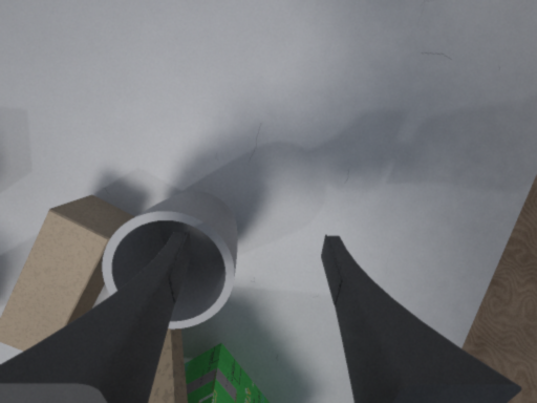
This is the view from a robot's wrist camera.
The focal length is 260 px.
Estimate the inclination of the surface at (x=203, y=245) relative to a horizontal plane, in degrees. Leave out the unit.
0
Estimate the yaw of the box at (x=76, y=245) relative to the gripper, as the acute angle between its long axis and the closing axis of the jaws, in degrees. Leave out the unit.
61
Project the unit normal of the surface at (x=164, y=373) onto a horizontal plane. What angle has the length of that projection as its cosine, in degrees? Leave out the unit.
32
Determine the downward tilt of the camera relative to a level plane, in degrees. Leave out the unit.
76
